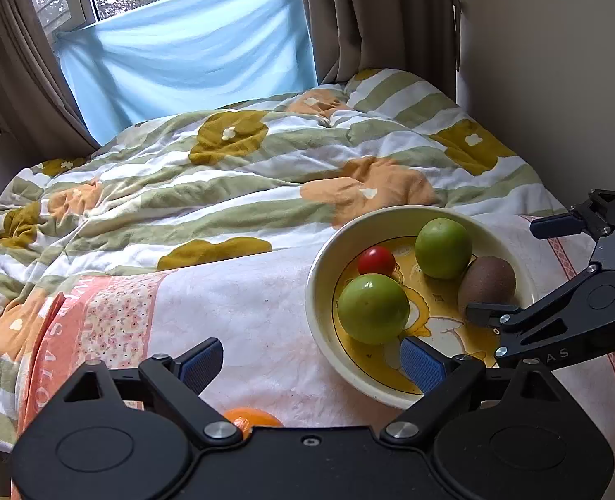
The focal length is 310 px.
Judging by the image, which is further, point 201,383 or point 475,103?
point 475,103

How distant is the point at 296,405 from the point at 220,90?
1385 mm

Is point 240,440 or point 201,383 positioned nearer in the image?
point 240,440

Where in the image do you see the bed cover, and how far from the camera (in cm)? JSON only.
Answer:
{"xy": [233, 298], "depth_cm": 29.0}

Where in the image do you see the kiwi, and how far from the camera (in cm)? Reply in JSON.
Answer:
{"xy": [486, 280], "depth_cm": 21.6}

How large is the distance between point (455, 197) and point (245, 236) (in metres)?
0.444

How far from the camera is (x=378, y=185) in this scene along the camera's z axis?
64.1cm

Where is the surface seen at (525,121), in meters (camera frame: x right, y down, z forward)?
(0.723, -0.446, 0.774)

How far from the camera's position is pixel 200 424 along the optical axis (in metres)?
0.061

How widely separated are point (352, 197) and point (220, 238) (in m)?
0.282

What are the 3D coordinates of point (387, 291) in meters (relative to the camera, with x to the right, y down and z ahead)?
(0.056, 0.028, 0.209)

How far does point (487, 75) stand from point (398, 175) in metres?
0.743

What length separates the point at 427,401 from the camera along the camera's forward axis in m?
0.070

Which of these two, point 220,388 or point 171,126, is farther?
point 171,126

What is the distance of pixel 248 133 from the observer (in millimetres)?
808

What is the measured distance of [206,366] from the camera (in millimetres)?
121

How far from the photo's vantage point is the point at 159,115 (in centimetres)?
125.2

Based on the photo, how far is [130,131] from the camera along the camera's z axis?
1.050m

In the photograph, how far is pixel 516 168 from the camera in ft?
1.898
